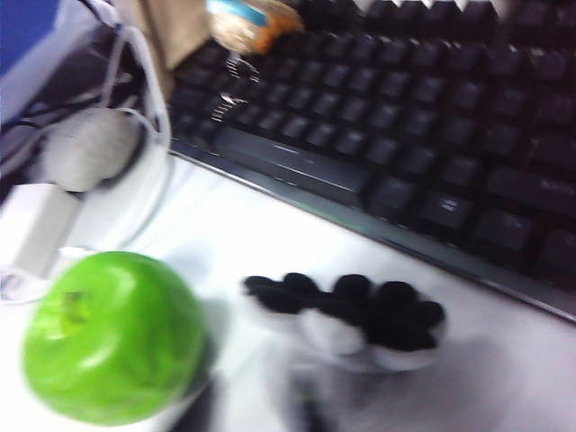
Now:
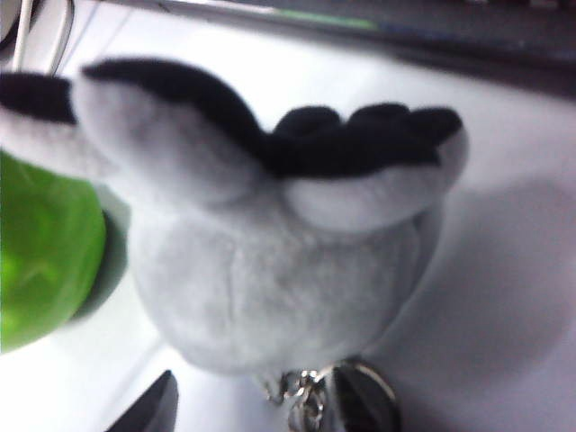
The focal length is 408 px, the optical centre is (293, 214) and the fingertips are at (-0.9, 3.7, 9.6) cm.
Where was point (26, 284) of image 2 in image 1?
[172, 376]
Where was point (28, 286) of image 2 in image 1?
[172, 377]
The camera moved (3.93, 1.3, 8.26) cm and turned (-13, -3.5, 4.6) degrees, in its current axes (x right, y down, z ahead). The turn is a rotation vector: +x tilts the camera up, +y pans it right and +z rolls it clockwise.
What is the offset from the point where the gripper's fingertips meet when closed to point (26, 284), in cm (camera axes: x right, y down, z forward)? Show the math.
In image 1: (172, 376)
Lens distortion: small
Without the rotation = (172, 376) rotated by (13, 3.5, -4.6) degrees = (214, 282)
Shift in x = 214 - 26 = 188 px
Pixels from centre = 214 - 293 = -79 px
Depth = (focal length * move right - pixels from centre * move ahead) / shift = (408 * 3.93 - (-79) * 8.26) / 188 = (1603.44 - (-652.54)) / 188 = 2255.98 / 188 = 12.0 cm
Right of the camera = (x - centre x) * depth / focal length = (26 - 293) * 12.0 / 408 = -7.9 cm
Down from the camera = (y - centre y) * depth / focal length = (284 - 214) * 12.0 / 408 = 2.1 cm
Offset = (right, down, depth) - fingertips = (-7.9, 2.1, 12.0) - (-0.9, 3.7, 9.6) = (-7.0, -1.6, 2.4) cm
Between the fingers? no
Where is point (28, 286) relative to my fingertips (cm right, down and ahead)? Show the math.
In image 1: (172, 377)
Lens distortion: small
Without the rotation = (172, 377) rotated by (13, 3.5, -4.6) degrees = (214, 283)
Shift in x = 214 - 28 = 186 px
Pixels from centre = 214 - 293 = -79 px
Depth = (focal length * move right - pixels from centre * move ahead) / shift = (408 * 3.93 - (-79) * 8.26) / 186 = (1603.44 - (-652.54)) / 186 = 2255.98 / 186 = 12.1 cm
Right of the camera = (x - centre x) * depth / focal length = (28 - 293) * 12.1 / 408 = -7.9 cm
Down from the camera = (y - centre y) * depth / focal length = (286 - 214) * 12.1 / 408 = 2.1 cm
Offset = (right, down, depth) - fingertips = (-7.9, 2.1, 12.1) - (-0.9, 3.7, 9.6) = (-7.0, -1.6, 2.5) cm
Between the fingers? no
